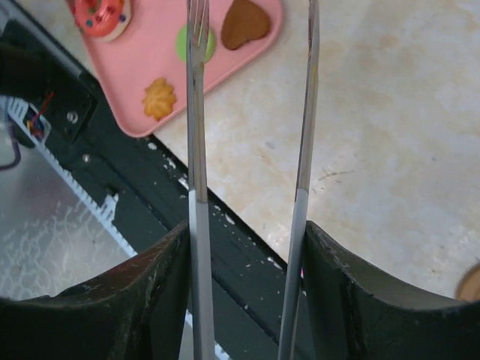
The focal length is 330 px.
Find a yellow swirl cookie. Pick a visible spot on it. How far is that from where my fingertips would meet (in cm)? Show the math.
Where the fingertips would meet: at (248, 227), depth ≈ 14.9 cm
Yellow swirl cookie: at (158, 100), depth ≈ 34.9 cm
Ahead = object depth − fingertip depth = 34.9 − 14.9 = 20.0 cm
Right of the fingertips ≈ -10.3 cm
Down from the fingertips ≈ -10.8 cm
Total distance = √(ahead² + right² + down²) = √(20.0² + (-10.3)² + (-10.8)²) = 25.0 cm
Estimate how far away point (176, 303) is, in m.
0.108
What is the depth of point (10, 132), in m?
0.461
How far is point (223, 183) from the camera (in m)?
0.339
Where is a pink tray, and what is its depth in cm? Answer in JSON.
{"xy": [136, 59], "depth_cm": 36.7}
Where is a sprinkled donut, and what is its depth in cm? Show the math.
Pixel: (101, 15)
Edges: (75, 20), (129, 20)
Apparent size = 129 − 75 = 54 px
Actual size ≈ 6.2 cm
Distance from the camera = focal length × actual size ÷ apparent size = 330 × 6.2 ÷ 54 = 37.9 cm
